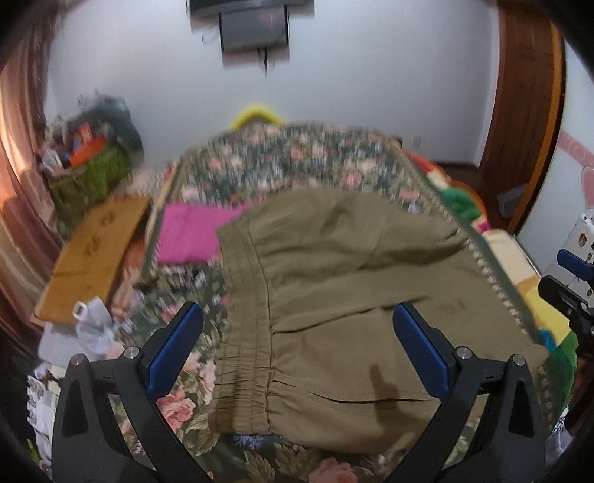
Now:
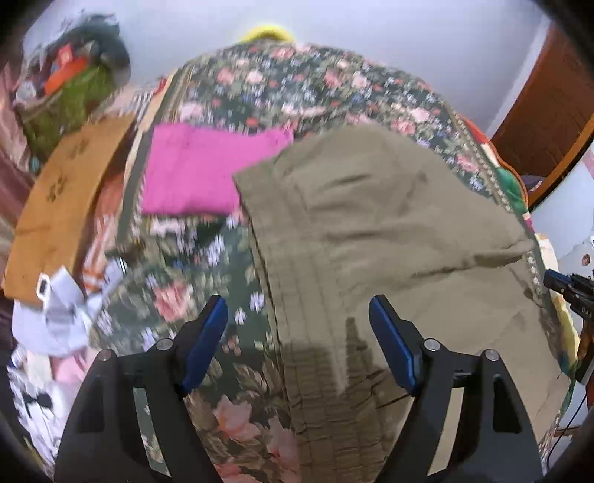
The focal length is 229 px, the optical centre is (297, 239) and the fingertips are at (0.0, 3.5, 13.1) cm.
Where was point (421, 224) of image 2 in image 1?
[333, 240]
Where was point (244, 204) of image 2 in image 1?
[221, 247]
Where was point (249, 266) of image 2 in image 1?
[220, 285]
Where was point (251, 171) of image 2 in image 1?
[225, 226]
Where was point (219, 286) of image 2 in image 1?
[202, 301]
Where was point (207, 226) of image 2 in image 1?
[200, 270]
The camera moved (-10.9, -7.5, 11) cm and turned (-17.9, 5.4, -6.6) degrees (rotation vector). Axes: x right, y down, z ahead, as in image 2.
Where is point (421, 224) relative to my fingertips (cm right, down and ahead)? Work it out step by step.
Same point in image 1: (333, 240)
Lens distortion: too large to triangulate
Estimated depth ~ 20.6 cm
Right of the camera ~ 12.5 cm
Down from the camera ~ -1.5 cm
From the fingertips = (right, down, depth) - fingertips = (12.5, -1.5, 20.6) - (0.0, 3.5, 13.1) = (12.5, -5.0, 7.5) cm
Between the fingers? no
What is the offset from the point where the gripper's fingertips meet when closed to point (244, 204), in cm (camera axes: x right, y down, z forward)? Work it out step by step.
Same point in image 1: (221, 247)
Lens distortion: too large to triangulate
Estimated depth ~ 21.9 cm
Right of the camera ~ -5.2 cm
Down from the camera ~ -3.5 cm
From the fingertips = (right, down, depth) - fingertips = (-5.2, -3.5, 21.9) - (0.0, 3.5, 13.1) = (-5.2, -7.0, 8.8) cm
Between the fingers? no
